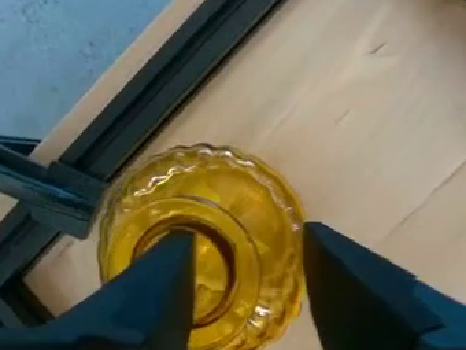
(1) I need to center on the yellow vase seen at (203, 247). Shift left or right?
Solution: Left, as far as I can tell.
